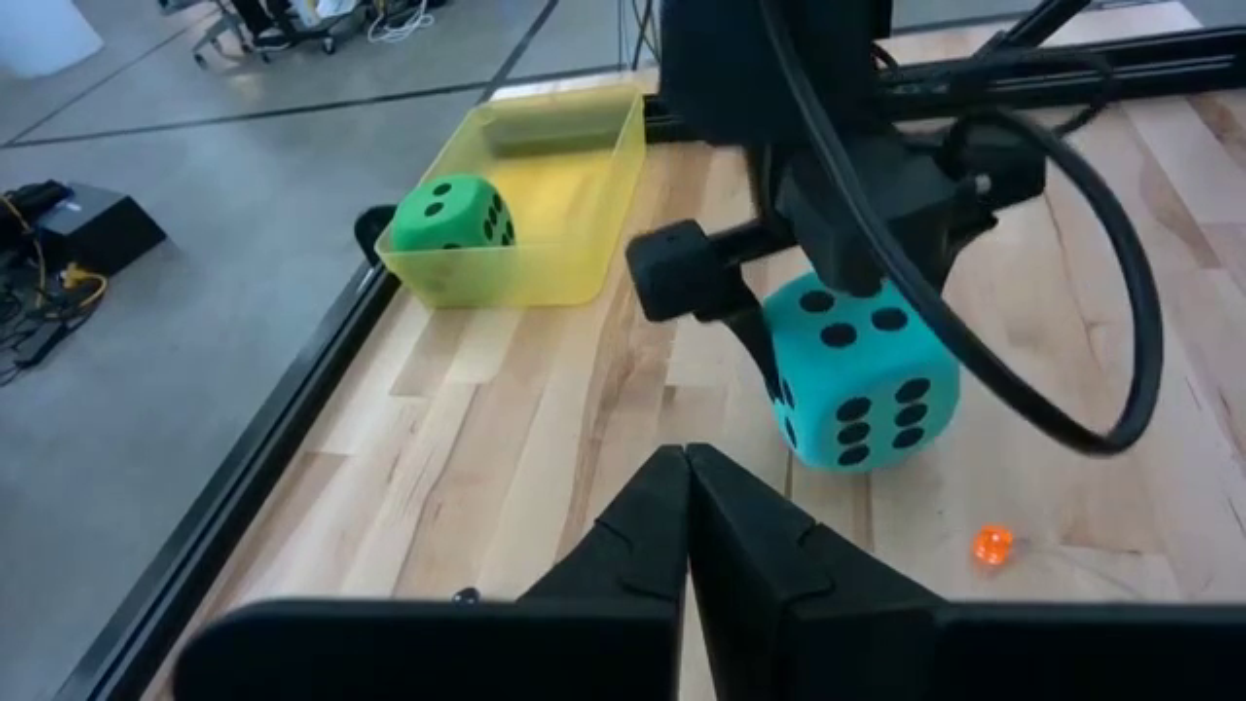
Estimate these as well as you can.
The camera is 329 millimetres above the tabletop.
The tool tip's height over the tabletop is 236 millimetres.
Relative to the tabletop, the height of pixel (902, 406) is 71 millimetres.
